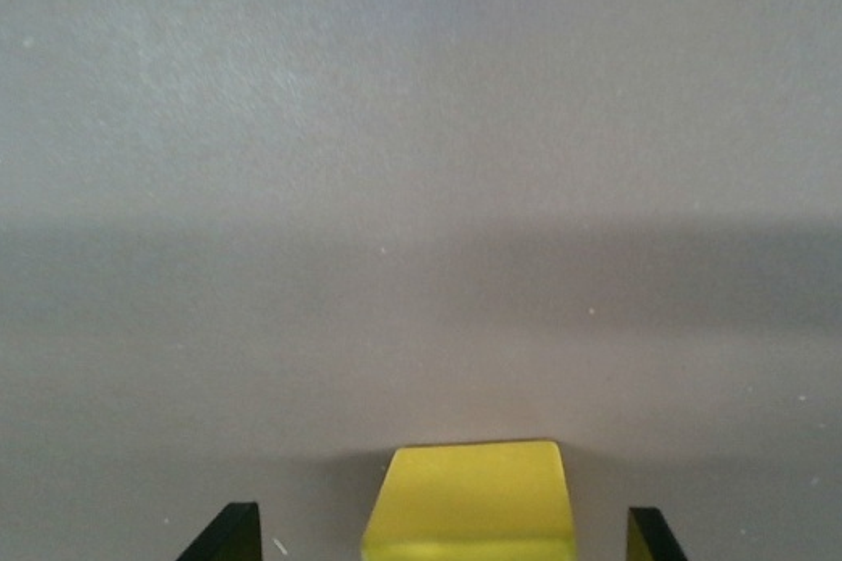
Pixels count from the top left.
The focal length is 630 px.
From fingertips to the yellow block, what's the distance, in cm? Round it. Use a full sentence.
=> The Euclidean distance from the gripper fingertips to the yellow block is 2cm.
